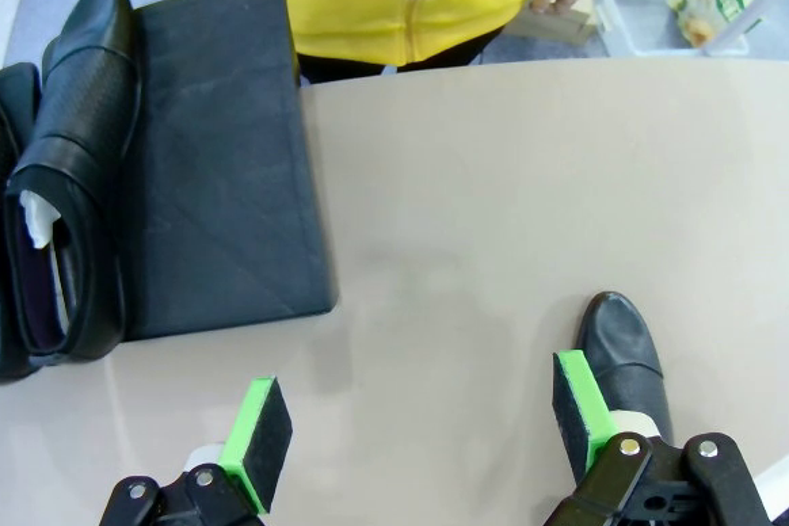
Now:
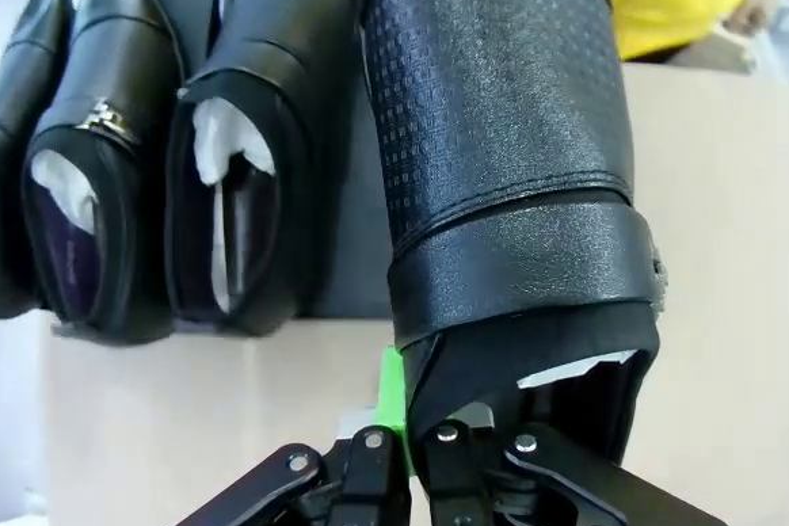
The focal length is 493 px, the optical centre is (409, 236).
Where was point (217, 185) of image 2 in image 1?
[50, 245]
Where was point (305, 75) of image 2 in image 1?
[90, 158]
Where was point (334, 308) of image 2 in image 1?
[152, 329]
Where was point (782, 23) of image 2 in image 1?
out of view
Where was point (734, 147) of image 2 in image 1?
[508, 134]
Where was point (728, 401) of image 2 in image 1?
[526, 365]
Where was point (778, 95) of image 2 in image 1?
[559, 76]
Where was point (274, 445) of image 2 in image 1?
[144, 449]
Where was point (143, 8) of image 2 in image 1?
out of view
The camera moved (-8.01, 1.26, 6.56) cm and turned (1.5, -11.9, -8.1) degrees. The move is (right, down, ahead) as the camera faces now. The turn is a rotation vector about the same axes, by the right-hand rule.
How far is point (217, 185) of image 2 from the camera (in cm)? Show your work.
In image 1: (50, 245)
Lens distortion: too large to triangulate
Depth ≈ 25.5 cm
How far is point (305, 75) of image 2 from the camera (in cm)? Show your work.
In image 1: (90, 158)
Lens distortion: too large to triangulate
Depth ≈ 22.2 cm
